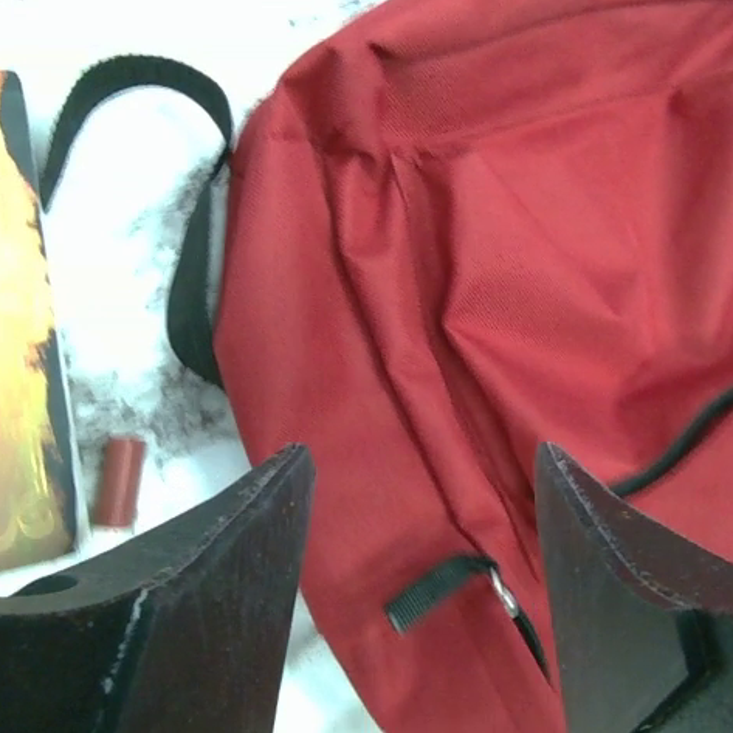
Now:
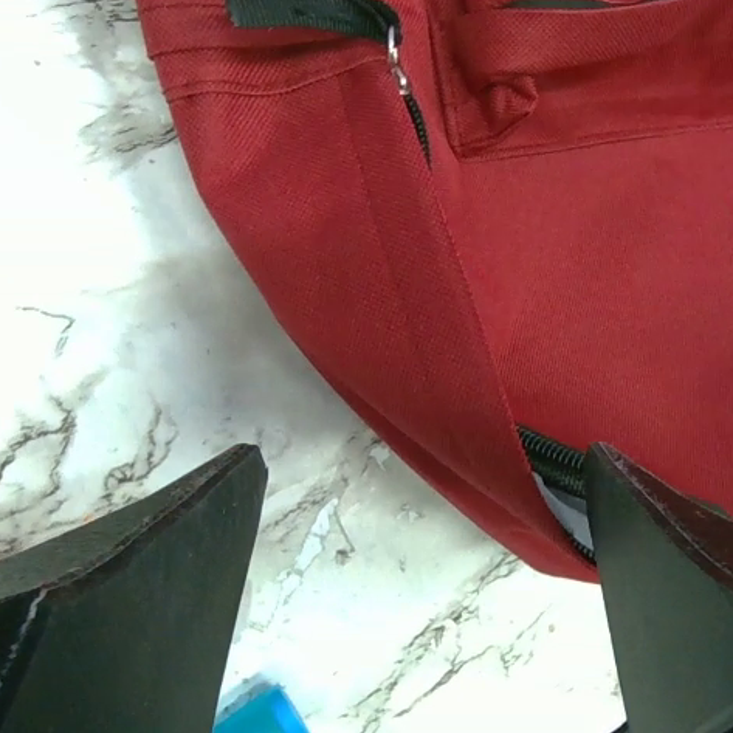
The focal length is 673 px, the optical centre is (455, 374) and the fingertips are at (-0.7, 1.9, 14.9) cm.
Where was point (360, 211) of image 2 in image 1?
[506, 728]
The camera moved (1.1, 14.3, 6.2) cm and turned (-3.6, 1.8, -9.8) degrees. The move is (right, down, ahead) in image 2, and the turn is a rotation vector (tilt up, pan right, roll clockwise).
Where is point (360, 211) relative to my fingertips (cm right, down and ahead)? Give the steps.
In image 1: (506, 728)
Lens distortion: small
Corrected for the turn = (506, 728) rotated by (3.6, -1.8, 9.8) degrees = (428, 677)
Shift in y = 677 - 211 = 466 px
Pixels from centre = 677 - 374 = 303 px
Depth = (focal length * move down - pixels from centre * move ahead) / shift = (673 * 14.3 - 303 * 6.2) / 466 = (9623.9 - 1878.6) / 466 = 7745.3 / 466 = 16.6 cm
Right of the camera = (x - centre x) * depth / focal length = (360 - 455) * 16.6 / 673 = -2.3 cm
Down from the camera = (y - centre y) * depth / focal length = (211 - 374) * 16.6 / 673 = -4.0 cm
Offset = (right, down, depth) - fingertips = (-2.3, -4.0, 16.6) - (-0.7, 1.9, 14.9) = (-1.6, -5.9, 1.7) cm
Between the fingers? no
